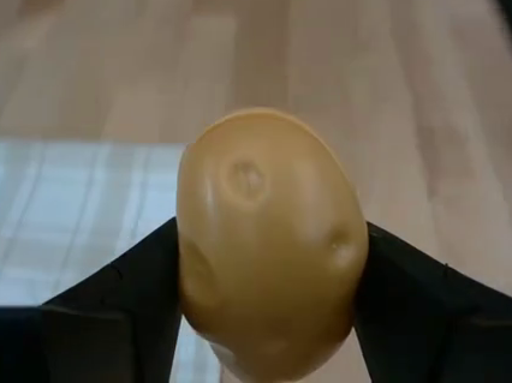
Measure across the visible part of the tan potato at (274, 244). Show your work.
True size ≈ 3.9 cm
Edges: (180, 249), (367, 240)
Size in the image = √((367 − 180)² + (249 − 240)²) = 187 px
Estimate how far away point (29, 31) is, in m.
0.375
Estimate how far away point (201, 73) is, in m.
0.328
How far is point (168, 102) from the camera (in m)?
0.311
